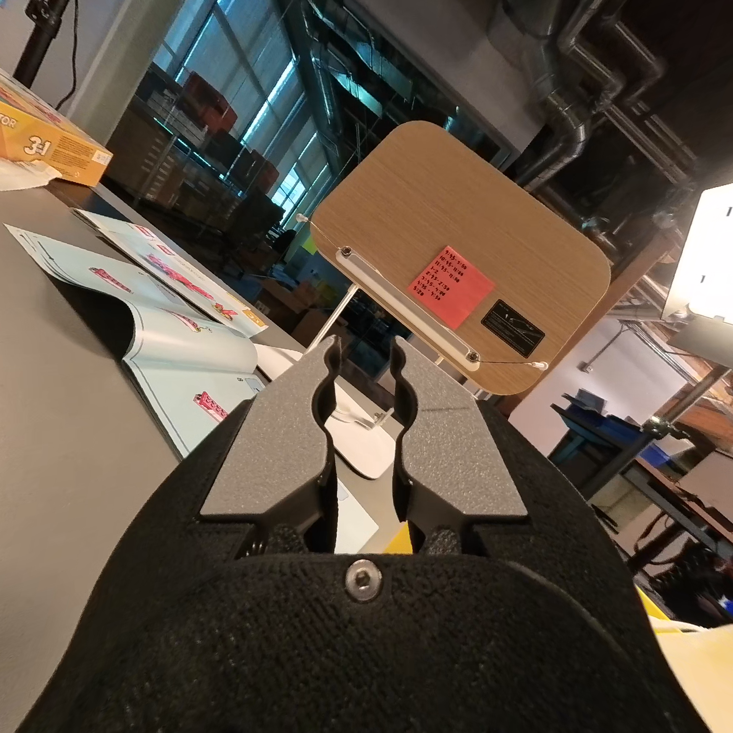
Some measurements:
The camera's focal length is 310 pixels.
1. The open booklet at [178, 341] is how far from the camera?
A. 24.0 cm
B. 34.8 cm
A
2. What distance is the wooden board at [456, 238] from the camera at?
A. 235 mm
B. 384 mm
B
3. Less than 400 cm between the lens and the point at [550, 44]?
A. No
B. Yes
B
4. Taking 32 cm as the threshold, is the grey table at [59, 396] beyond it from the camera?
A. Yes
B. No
B
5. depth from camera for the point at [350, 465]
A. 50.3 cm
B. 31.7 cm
B
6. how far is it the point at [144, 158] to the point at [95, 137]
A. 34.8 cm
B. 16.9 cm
A
